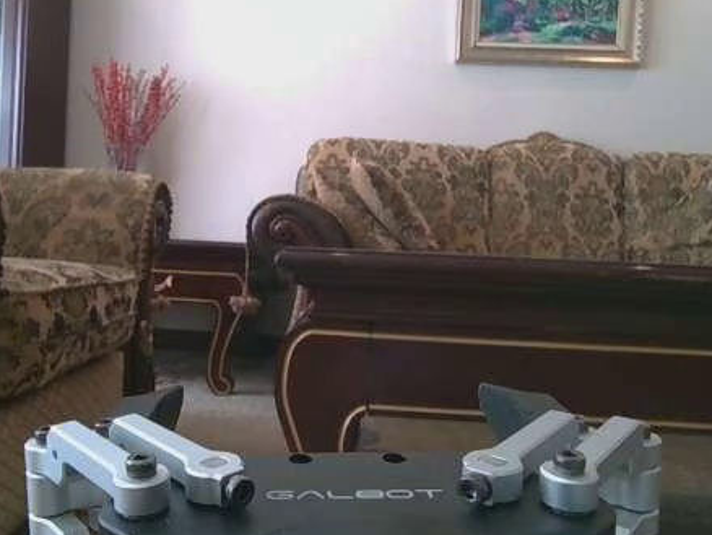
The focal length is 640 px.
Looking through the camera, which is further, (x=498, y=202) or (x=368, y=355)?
(x=498, y=202)

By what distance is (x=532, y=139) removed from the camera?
274.0 cm

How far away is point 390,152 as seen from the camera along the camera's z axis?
2615 mm

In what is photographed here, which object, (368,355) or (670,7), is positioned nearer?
(368,355)

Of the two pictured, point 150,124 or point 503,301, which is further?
point 150,124

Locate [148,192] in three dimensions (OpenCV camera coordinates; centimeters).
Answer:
(-48.7, -17.6, 146.8)

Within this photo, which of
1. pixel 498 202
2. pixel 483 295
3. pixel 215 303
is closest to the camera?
pixel 483 295

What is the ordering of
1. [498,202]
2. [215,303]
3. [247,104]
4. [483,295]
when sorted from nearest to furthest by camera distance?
[483,295], [215,303], [498,202], [247,104]

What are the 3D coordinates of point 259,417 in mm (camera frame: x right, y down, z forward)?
(-282, 434, 1855)

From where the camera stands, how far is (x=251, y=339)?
2.657 meters

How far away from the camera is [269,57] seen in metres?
2.881

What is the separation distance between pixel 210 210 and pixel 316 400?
2.194m

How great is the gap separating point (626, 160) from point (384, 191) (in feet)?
3.887

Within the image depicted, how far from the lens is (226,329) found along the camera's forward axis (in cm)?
208.4

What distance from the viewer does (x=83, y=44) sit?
9.395ft

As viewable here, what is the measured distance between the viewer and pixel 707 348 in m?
0.830

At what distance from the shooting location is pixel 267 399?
2073 millimetres

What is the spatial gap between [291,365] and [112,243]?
755 millimetres

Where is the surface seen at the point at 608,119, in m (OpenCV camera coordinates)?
(1.110, -0.655, 2.910)

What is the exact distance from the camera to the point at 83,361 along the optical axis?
43.12 inches

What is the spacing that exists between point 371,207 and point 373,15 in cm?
121.1

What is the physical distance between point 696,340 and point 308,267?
48.8cm

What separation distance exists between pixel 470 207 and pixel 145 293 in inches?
58.70
